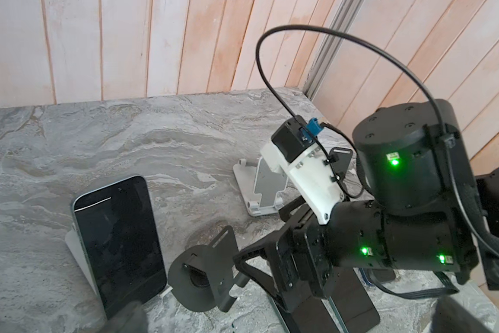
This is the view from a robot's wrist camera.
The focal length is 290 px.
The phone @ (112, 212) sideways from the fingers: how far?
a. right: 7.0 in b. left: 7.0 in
b. left: 7.0 in
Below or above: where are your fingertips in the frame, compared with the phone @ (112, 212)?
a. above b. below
b. below
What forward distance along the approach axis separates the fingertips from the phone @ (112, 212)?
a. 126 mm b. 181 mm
b. 181 mm
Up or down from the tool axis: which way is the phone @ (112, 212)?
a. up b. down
b. down
